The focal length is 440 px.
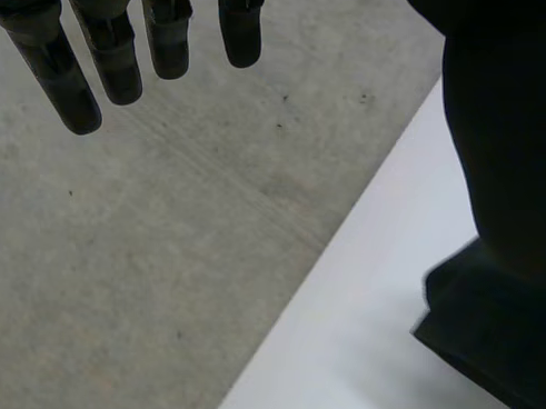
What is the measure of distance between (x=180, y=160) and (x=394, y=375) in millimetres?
384

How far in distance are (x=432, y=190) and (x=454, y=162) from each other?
1.33 inches

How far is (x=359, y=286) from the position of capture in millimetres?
445

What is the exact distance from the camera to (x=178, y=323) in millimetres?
563

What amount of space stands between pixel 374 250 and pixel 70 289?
37.3 centimetres

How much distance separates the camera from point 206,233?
578 millimetres

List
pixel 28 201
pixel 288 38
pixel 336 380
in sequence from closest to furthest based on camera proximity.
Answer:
pixel 336 380 → pixel 28 201 → pixel 288 38

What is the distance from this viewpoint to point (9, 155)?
1.718ft

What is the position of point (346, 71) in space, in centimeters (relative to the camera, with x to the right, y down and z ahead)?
(10.4, -18.9, 63.8)

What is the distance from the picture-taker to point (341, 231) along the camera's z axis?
60.3cm

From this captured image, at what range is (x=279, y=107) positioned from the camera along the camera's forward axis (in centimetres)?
61.1

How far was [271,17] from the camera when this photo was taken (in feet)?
2.016

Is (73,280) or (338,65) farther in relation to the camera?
(338,65)

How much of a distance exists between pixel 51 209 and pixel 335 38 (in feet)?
1.471

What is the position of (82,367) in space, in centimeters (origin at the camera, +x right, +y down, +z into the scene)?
(-24.2, 20.7, 53.1)

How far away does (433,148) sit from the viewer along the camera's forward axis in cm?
51.4

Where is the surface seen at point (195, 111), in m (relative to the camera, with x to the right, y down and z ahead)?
(-0.104, -0.123, 0.583)

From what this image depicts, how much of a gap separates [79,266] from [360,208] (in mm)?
375

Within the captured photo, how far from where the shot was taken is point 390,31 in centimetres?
65.8

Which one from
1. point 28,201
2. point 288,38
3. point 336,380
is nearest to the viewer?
point 336,380

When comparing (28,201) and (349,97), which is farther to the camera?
(349,97)

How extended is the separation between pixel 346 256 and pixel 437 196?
14.1 cm
